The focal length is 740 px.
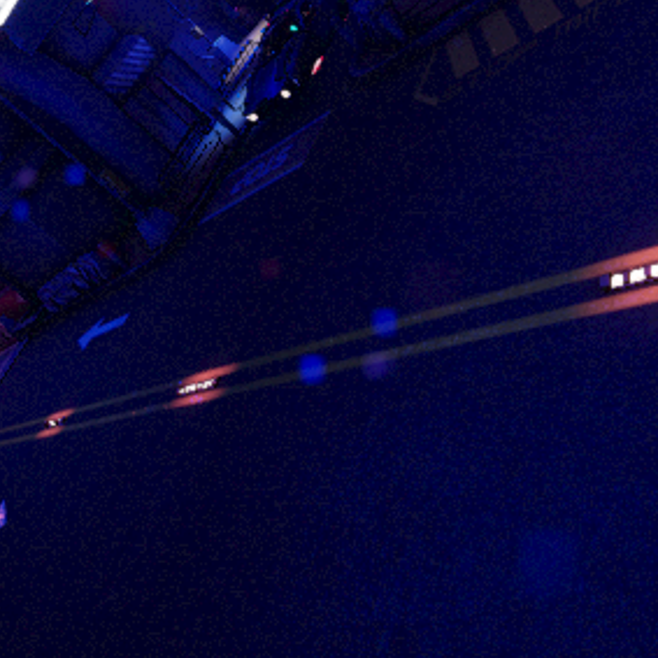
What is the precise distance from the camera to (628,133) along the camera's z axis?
28.6ft

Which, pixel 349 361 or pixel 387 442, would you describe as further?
pixel 349 361

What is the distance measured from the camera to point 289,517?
8.57 meters

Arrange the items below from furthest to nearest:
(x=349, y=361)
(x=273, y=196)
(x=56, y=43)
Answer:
(x=56, y=43) > (x=273, y=196) > (x=349, y=361)

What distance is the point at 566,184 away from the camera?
8.92 meters

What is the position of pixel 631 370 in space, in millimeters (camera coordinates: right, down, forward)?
(2345, 287, 6729)

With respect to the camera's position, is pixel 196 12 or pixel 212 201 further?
pixel 196 12

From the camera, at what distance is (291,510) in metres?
8.62

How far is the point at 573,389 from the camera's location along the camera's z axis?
7011 mm

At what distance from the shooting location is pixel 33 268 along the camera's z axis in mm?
24351

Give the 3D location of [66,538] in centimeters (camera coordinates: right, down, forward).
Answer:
(-450, 353, 1237)

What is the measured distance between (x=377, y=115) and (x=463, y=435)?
8646mm

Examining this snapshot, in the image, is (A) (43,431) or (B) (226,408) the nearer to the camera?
(B) (226,408)

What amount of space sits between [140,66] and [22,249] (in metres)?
7.47

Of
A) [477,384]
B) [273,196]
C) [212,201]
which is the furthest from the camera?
[212,201]

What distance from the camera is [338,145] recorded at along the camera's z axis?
49.2 feet

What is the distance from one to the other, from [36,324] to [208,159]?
9.46m

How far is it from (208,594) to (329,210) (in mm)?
6976

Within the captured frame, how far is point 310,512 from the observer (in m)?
8.38

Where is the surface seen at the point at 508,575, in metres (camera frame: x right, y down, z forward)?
(1.27, 1.84, 6.30)

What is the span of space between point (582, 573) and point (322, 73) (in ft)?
52.4

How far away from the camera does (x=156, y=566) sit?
32.2 feet

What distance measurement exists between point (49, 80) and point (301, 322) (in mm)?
14586
